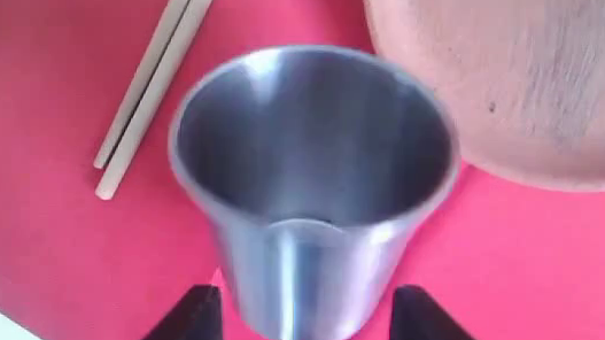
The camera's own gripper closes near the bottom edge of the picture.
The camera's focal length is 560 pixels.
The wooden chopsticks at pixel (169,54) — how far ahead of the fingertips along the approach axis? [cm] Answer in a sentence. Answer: Projected onto the approach axis, the distance from the fingertips to the wooden chopsticks at pixel (169,54) comes to 11.8cm.
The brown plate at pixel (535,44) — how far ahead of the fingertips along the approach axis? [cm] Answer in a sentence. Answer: Projected onto the approach axis, the distance from the fingertips to the brown plate at pixel (535,44) comes to 9.8cm.
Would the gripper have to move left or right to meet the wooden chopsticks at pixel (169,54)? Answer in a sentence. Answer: To bring the tool in line with the wooden chopsticks at pixel (169,54), nudge it left.
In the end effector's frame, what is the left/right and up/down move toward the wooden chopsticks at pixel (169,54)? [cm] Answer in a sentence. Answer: Aligning the claw with the wooden chopsticks at pixel (169,54) in the gripper's frame takes 5.1cm left and 3.9cm up.
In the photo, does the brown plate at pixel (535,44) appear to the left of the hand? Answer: no
